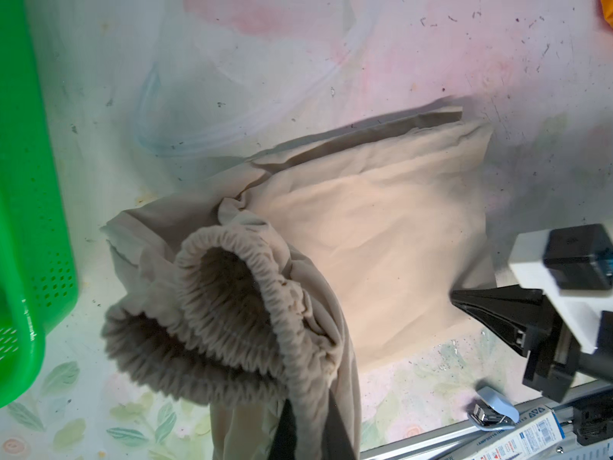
The spot at pixel <515, 45> sits 29 cm from the camera.
The spot at pixel <164, 167> sits 27 cm from the camera.
The segment joining the spot at pixel <532, 125> and the spot at pixel <609, 136> has a length of 10 cm.
The spot at pixel <413, 260> is at a depth of 29 cm.
The camera is separated from the spot at pixel <532, 125> by 30 cm.
The spot at pixel <326, 265> lies at roughly 27 cm from the camera.
The distance separating the spot at pixel <444, 317> and the spot at pixel <413, 260> is roughly 8 cm.
The spot at pixel <609, 136> appears at a camera distance of 31 cm.
